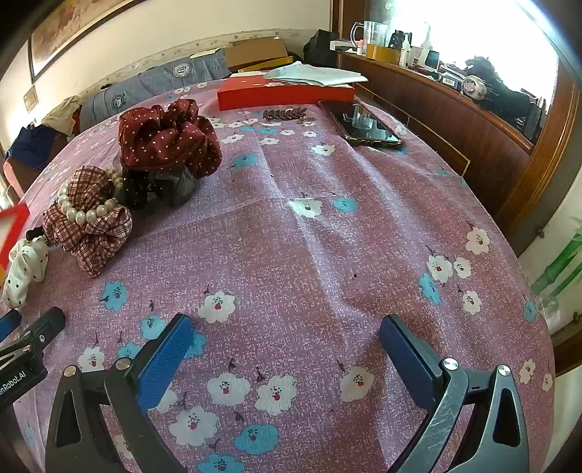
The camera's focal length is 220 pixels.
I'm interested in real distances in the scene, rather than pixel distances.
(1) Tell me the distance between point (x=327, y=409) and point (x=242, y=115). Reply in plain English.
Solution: From point (x=327, y=409) to point (x=242, y=115) it is 14.0 inches.
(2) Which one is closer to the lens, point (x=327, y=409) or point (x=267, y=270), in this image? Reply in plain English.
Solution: Point (x=327, y=409) and point (x=267, y=270) differ in depth, and the closer of them is point (x=327, y=409).
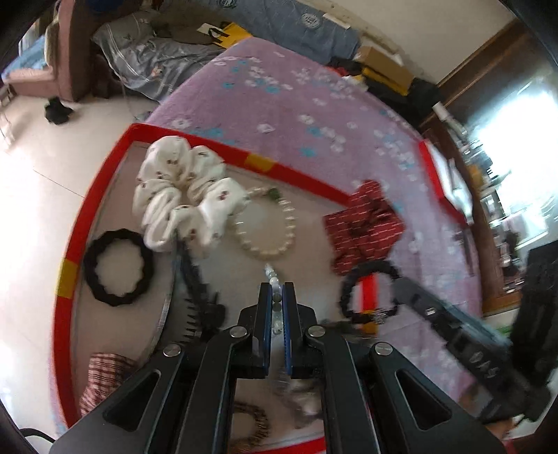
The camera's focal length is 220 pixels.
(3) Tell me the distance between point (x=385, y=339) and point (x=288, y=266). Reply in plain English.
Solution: From point (x=385, y=339) to point (x=288, y=266) it is 6.6 inches.
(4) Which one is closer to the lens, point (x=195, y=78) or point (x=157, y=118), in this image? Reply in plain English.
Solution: Point (x=195, y=78) and point (x=157, y=118) differ in depth, and the closer of them is point (x=157, y=118).
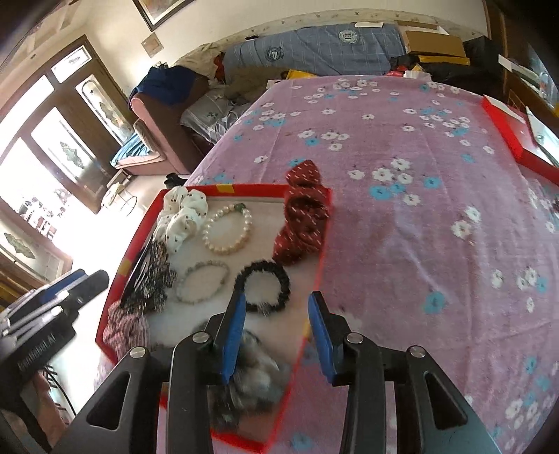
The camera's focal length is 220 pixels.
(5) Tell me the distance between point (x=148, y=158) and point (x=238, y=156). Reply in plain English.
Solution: From point (x=148, y=158) to point (x=238, y=156) it is 74.8 inches.
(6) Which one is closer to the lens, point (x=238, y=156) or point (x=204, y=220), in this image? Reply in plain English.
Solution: Point (x=238, y=156) and point (x=204, y=220) differ in depth, and the closer of them is point (x=204, y=220).
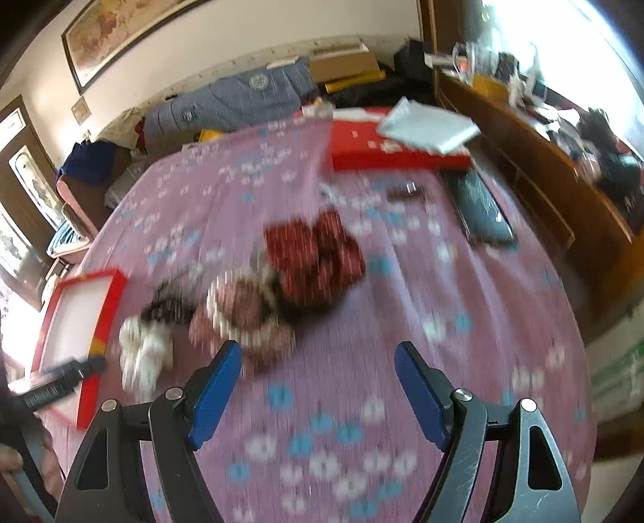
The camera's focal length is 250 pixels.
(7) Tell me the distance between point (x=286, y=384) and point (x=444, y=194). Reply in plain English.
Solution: From point (x=286, y=384) to point (x=444, y=194) it is 12.5 inches.
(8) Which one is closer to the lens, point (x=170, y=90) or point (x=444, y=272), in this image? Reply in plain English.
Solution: Point (x=170, y=90) and point (x=444, y=272) differ in depth, and the closer of them is point (x=444, y=272).
